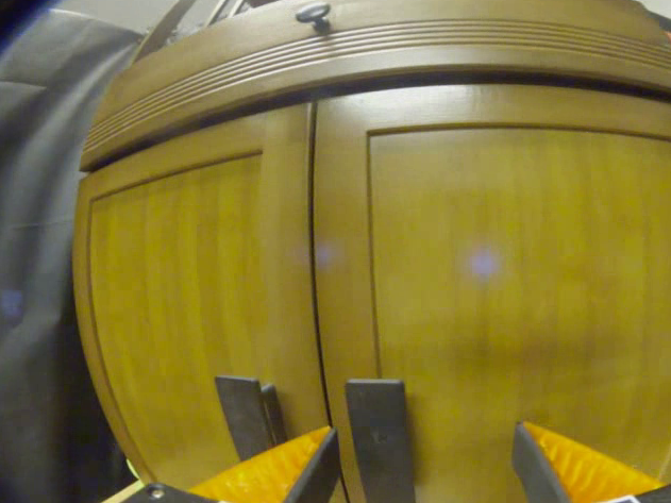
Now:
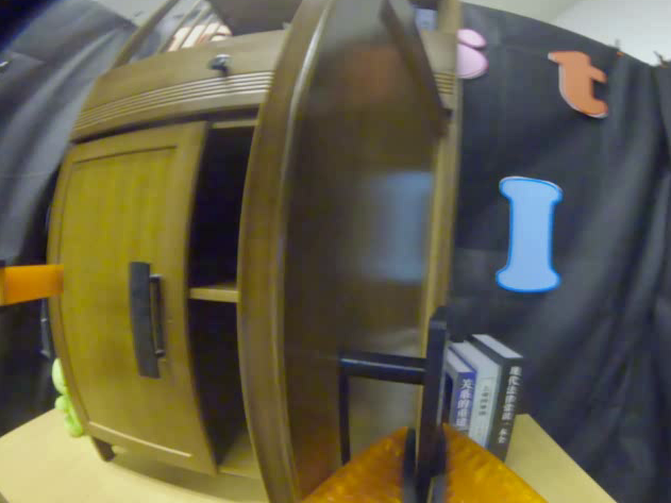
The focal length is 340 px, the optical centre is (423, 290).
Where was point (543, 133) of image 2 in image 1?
hidden
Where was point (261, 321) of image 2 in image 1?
moved
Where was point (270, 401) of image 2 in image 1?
moved
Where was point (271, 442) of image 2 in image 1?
moved
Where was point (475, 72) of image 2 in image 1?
hidden
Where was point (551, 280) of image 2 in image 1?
out of view
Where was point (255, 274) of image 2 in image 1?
moved
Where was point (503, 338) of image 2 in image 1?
hidden
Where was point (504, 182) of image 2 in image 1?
hidden
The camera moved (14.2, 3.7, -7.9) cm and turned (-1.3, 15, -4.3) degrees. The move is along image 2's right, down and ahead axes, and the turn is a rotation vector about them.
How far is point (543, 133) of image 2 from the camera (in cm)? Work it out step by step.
Match in image 1: hidden, so can't triangulate
Depth: about 76.2 cm
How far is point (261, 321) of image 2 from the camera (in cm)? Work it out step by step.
Match in image 1: it moved, so can't triangulate
Depth: about 9.3 cm
